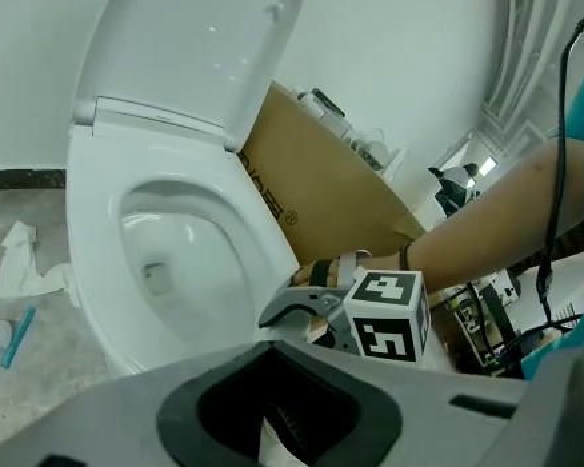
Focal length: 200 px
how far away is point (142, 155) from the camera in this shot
I'd estimate 28 cm.
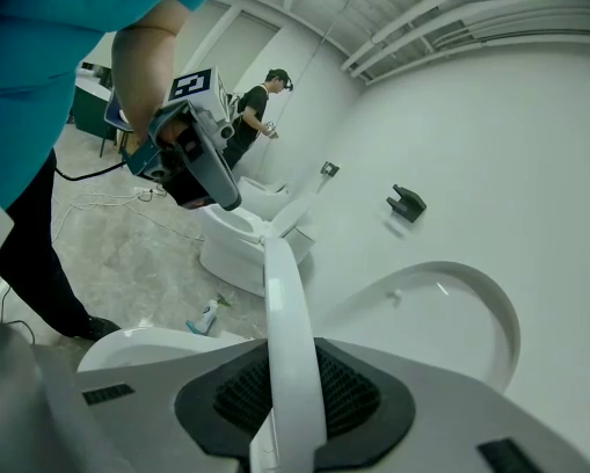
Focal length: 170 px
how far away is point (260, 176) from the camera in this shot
I'd estimate 267 cm.
